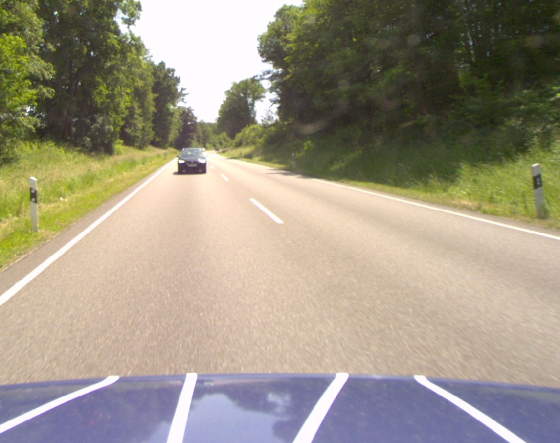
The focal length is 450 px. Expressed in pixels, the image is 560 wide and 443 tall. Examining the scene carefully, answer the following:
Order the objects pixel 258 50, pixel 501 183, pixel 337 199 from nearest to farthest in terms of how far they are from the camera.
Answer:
pixel 337 199 < pixel 501 183 < pixel 258 50

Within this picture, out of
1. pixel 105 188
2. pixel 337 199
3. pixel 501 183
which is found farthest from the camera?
pixel 105 188

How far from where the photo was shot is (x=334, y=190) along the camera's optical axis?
16446 millimetres

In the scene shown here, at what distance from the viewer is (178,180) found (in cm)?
2171

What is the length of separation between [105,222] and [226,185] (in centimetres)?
908

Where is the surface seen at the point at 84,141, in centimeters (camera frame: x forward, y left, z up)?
(3482, 1665, 654)

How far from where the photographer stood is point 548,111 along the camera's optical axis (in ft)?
64.6

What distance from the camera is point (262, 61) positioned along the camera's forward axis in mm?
65998

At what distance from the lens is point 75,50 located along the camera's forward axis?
2900cm

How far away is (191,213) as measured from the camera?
11.1m

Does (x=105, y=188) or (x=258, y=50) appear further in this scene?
(x=258, y=50)

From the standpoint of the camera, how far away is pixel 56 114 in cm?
3267

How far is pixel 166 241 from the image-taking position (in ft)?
26.0

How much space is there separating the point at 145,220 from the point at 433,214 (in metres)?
6.55

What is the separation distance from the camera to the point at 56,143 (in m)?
28.1

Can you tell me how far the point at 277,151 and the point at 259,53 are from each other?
81.3ft

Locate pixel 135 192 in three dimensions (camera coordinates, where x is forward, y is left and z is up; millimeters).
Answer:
(16397, 5614, 1065)

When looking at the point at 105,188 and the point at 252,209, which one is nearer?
the point at 252,209

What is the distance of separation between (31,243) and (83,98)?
3312cm

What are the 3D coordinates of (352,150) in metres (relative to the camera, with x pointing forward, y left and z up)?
(35.15, -5.08, 5.46)

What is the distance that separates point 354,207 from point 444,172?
25.7ft

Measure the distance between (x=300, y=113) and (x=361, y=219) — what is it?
59.6 meters

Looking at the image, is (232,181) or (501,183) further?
(232,181)
